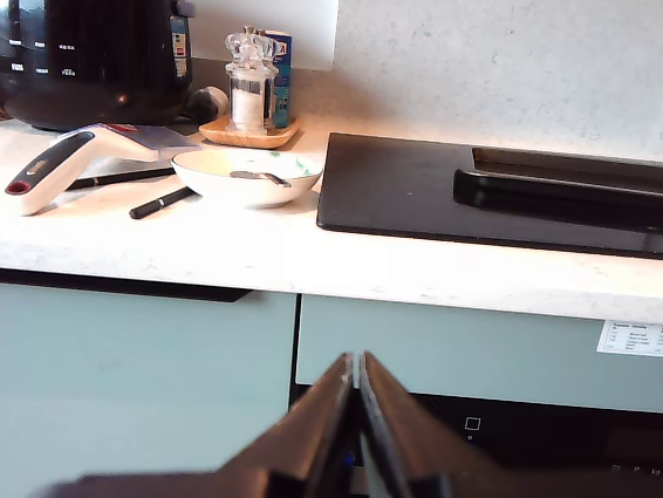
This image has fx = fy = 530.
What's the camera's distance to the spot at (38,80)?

About 638 millimeters.

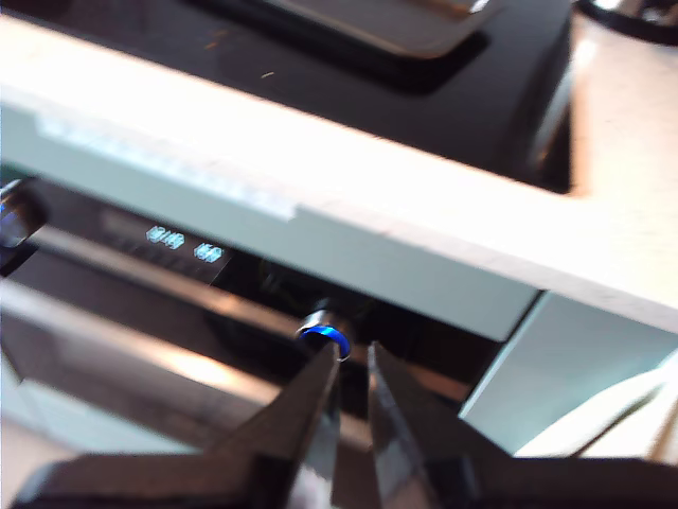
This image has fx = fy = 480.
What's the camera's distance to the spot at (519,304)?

About 321 millimeters.

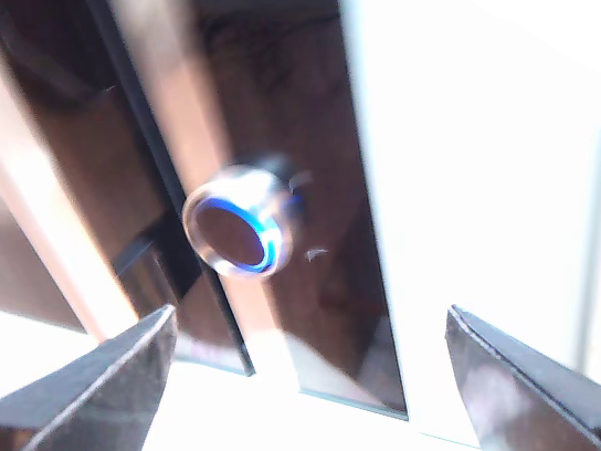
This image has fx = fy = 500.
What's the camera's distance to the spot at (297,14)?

About 164 millimeters.

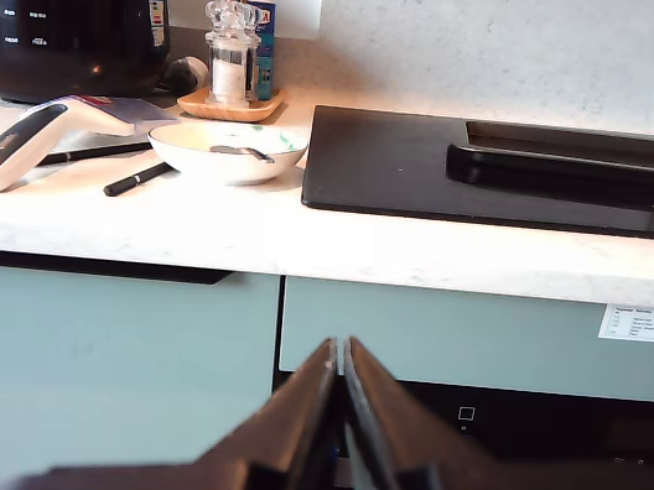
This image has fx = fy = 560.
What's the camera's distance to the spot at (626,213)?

About 457 millimeters.

